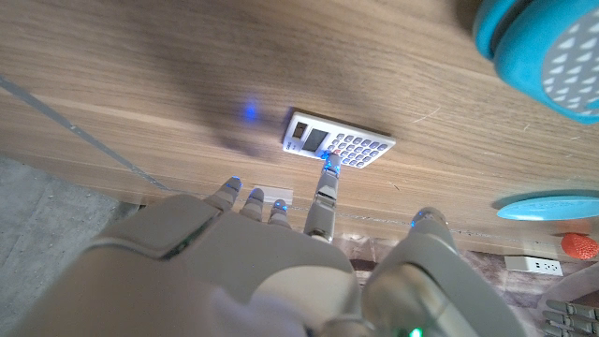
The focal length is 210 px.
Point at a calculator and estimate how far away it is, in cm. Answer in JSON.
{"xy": [319, 136], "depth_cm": 16.3}
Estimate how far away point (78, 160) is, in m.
0.31
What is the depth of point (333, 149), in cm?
17.6
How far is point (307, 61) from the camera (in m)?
0.12
